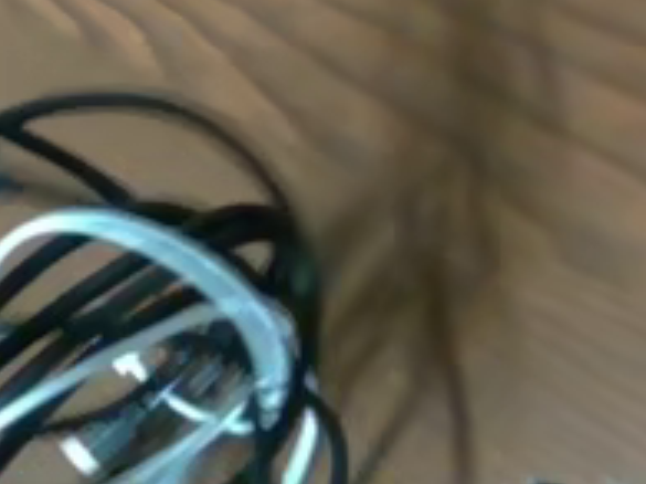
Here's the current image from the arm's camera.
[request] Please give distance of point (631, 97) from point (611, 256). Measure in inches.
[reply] roughly 1.3 inches
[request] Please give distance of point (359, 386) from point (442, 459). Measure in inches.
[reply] roughly 1.2 inches
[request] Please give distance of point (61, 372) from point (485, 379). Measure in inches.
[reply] roughly 3.7 inches
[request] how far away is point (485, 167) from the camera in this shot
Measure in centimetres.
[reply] I'd estimate 26.6 centimetres.
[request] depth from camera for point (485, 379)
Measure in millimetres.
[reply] Roughly 256 millimetres.
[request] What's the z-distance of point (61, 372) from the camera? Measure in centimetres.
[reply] About 22.7 centimetres.
